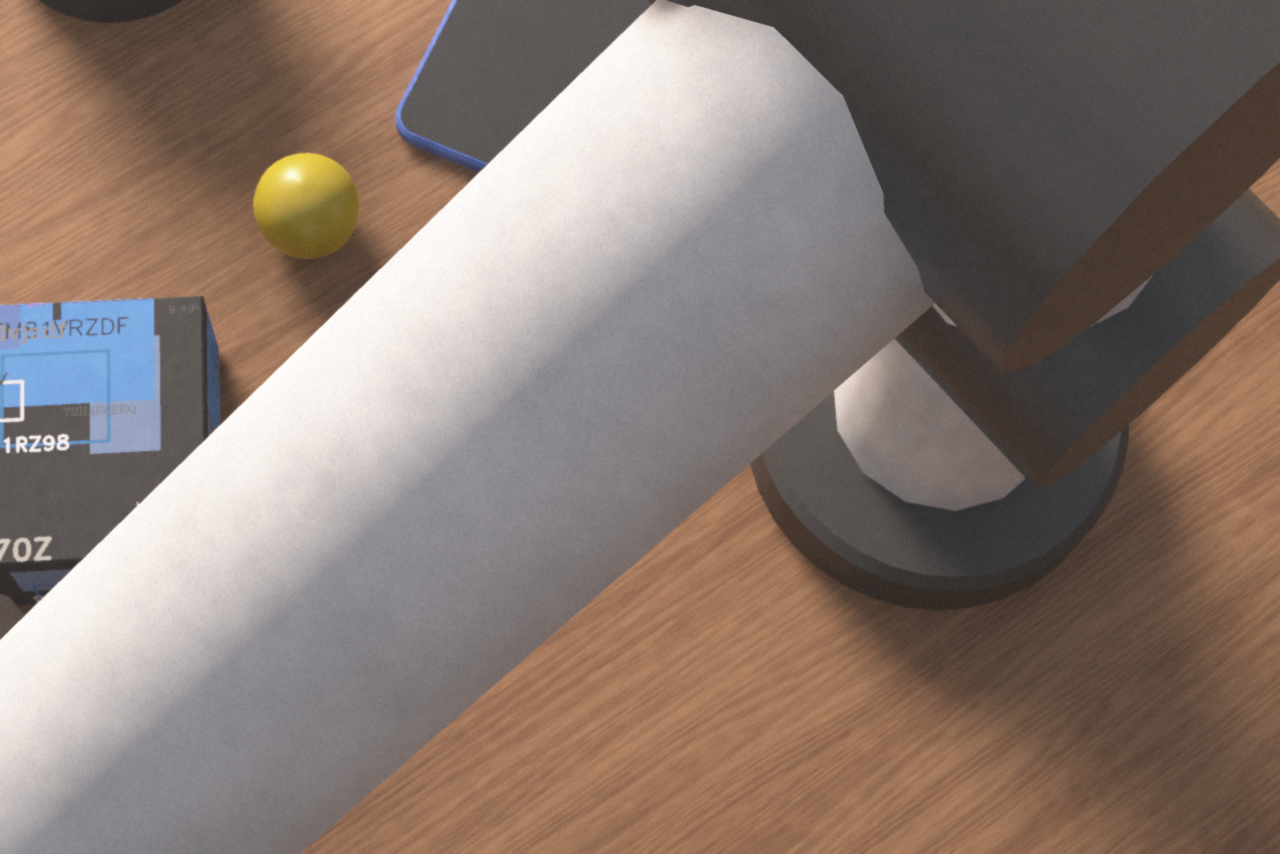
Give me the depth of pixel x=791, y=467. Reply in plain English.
Estimated at 82 centimeters.
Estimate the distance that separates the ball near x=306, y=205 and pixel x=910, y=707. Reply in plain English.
Somewhere around 29 centimeters.
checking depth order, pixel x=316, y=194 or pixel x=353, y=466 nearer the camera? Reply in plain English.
Pixel x=353, y=466 is closest.
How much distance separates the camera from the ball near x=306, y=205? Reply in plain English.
84 centimeters or so.
